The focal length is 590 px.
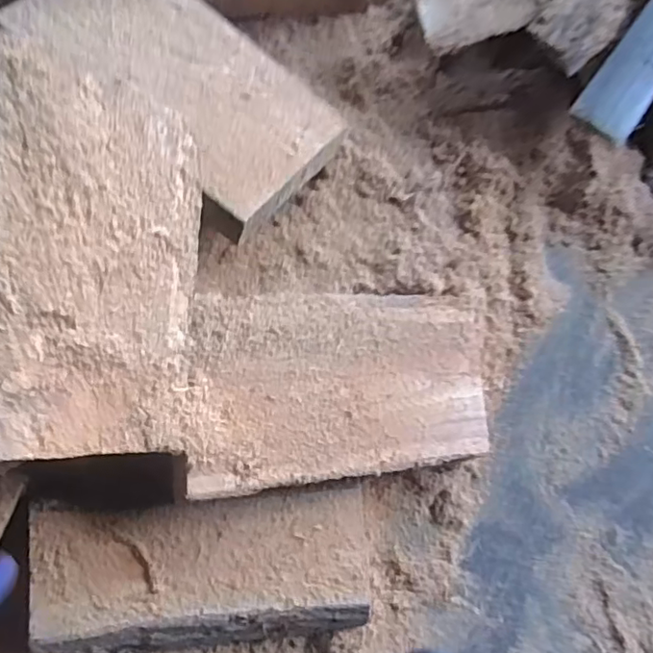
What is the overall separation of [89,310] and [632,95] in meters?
0.985

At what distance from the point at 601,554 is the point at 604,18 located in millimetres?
932

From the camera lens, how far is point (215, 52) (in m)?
1.031

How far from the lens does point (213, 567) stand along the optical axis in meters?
0.875

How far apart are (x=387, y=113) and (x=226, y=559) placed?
847 millimetres

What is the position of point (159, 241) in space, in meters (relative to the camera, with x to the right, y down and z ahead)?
(-0.226, -0.110, 0.789)

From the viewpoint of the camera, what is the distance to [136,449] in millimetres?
764

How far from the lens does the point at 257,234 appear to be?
106.3 centimetres

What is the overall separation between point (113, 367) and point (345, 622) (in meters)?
0.544

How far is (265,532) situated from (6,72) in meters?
0.705

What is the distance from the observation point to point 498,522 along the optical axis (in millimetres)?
1047

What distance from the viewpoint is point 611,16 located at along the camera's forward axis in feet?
3.599

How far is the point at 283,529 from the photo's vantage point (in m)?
0.901

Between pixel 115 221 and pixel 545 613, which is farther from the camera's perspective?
pixel 545 613

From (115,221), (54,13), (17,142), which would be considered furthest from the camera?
(54,13)

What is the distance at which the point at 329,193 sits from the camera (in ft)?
3.600

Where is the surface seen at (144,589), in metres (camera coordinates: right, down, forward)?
(-0.276, 0.400, 0.845)

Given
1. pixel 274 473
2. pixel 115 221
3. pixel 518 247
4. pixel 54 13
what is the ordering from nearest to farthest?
pixel 115 221
pixel 274 473
pixel 54 13
pixel 518 247

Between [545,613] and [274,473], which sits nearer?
[274,473]

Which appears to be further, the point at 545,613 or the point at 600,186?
the point at 600,186

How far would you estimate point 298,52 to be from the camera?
114.1 cm

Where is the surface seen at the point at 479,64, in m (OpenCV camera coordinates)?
(0.280, -0.481, 1.175)

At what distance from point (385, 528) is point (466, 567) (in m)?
0.160
